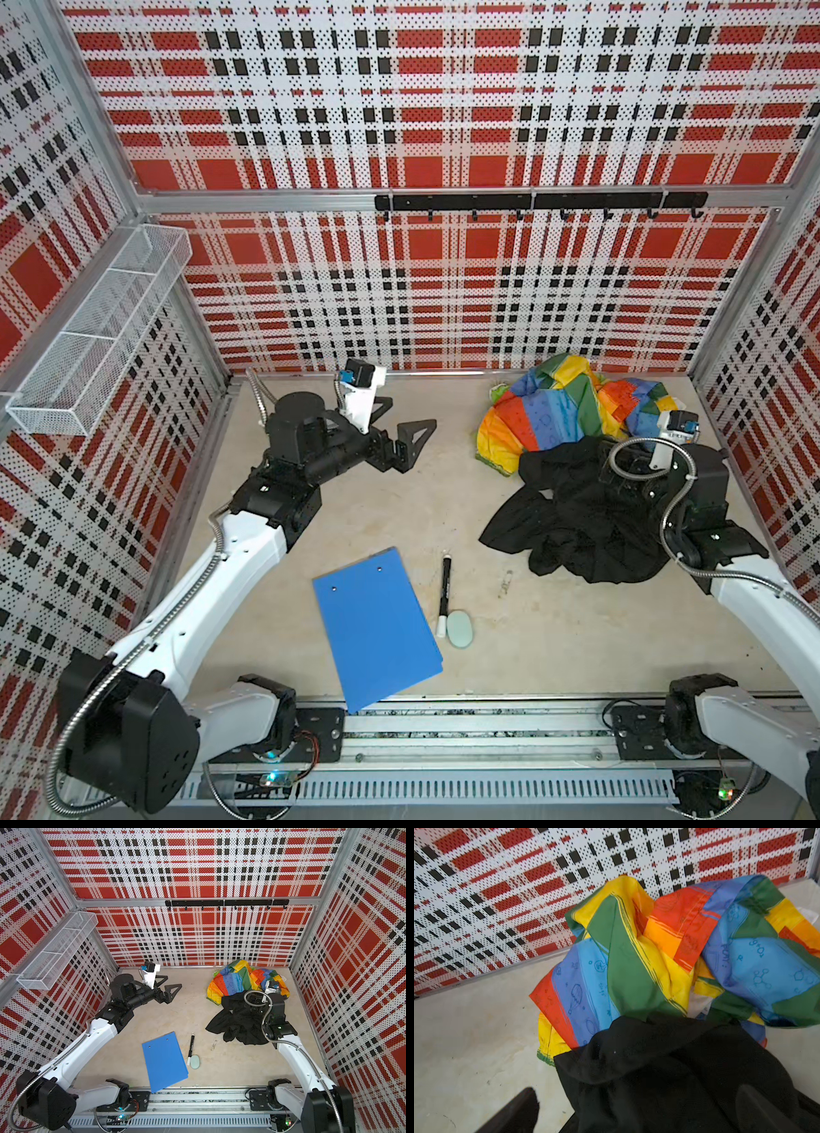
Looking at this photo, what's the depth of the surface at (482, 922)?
Approx. 58.1 centimeters

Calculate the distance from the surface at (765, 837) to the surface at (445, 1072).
Approx. 78.2 centimeters

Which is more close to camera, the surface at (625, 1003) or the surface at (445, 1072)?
The surface at (625, 1003)

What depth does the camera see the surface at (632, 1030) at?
Approx. 18.3 centimeters

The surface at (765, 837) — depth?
Approx. 38.3 centimeters

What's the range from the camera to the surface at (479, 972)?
Approx. 72.6 centimeters

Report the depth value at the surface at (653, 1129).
Approx. 15.4 centimeters

